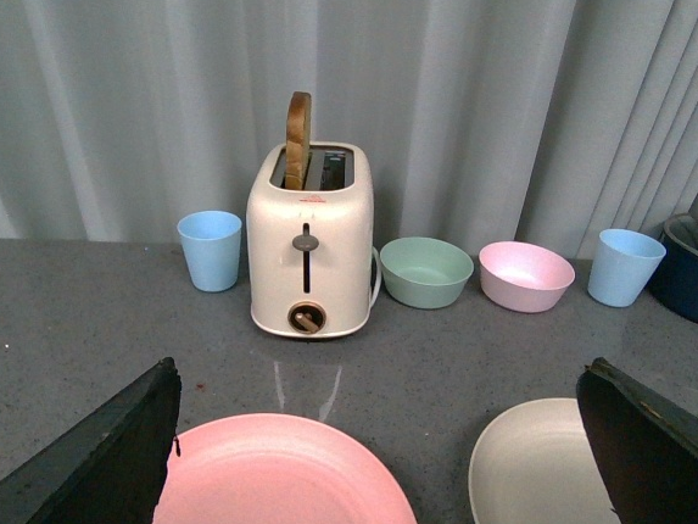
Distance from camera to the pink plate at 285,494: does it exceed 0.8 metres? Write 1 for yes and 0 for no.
0
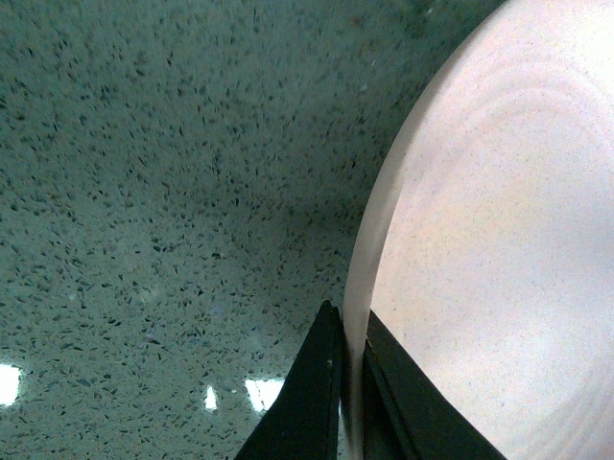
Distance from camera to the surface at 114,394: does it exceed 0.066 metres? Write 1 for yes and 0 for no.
1
